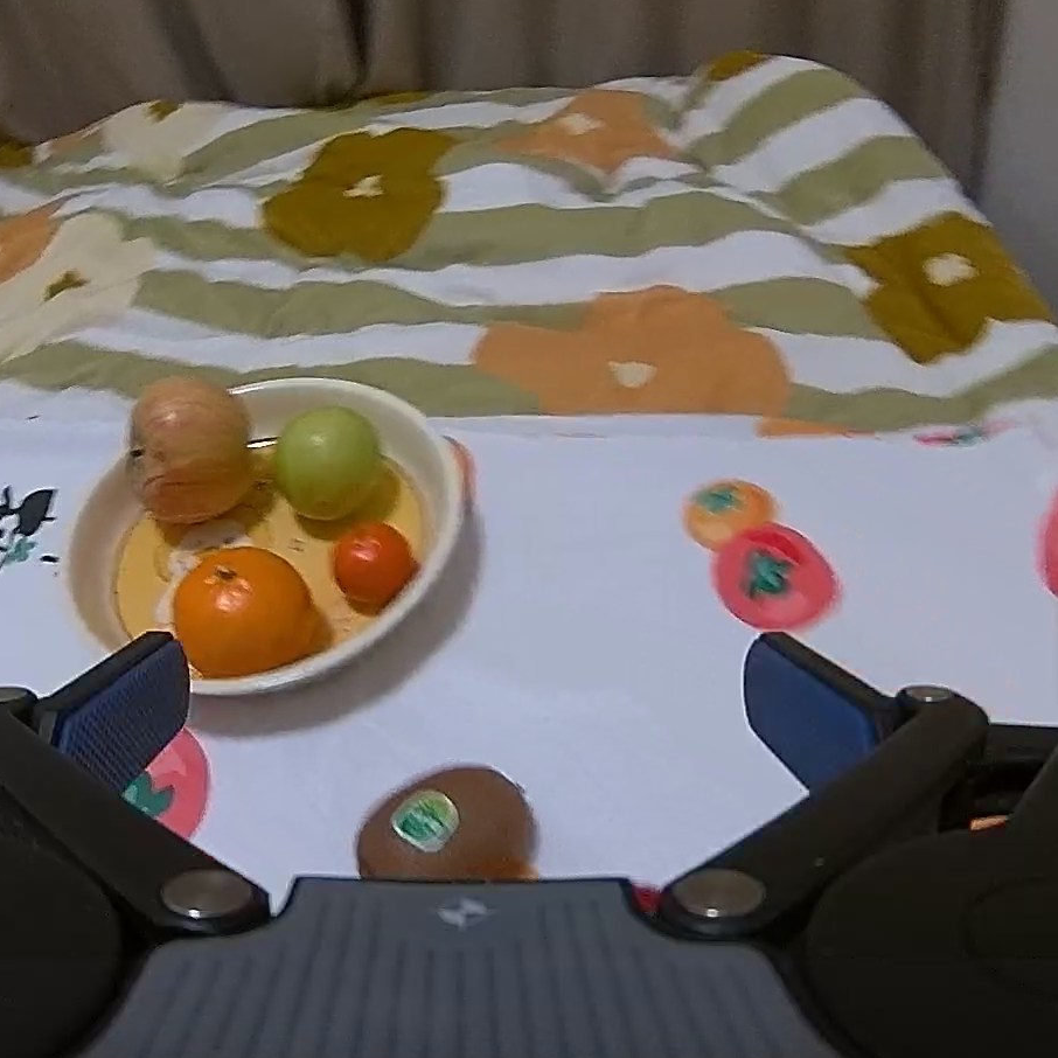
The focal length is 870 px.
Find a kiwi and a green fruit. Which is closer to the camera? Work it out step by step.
Kiwi: pixel (447, 826), depth: about 27.8 cm
Green fruit: pixel (325, 461), depth: about 41.1 cm
Compare the depths: 27.8 < 41.1
Answer: kiwi
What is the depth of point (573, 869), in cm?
29.5
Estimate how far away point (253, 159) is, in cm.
121.4
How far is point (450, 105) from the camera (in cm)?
130.4
